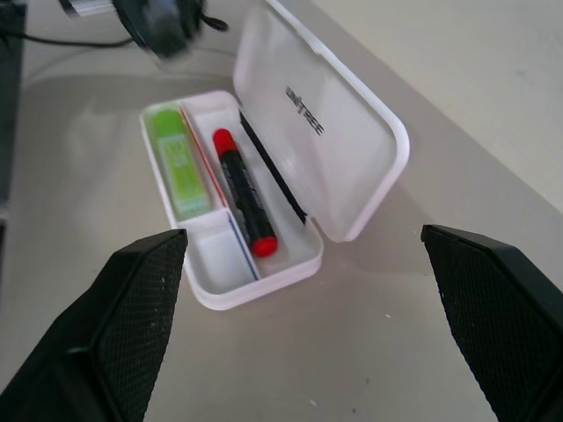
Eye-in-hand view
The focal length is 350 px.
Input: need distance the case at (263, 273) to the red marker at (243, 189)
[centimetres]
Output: about 6.2 cm
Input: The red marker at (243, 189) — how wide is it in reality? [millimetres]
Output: about 15 mm
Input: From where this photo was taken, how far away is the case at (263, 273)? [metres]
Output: about 0.223 m
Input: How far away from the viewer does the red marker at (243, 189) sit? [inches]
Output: about 9.6 in
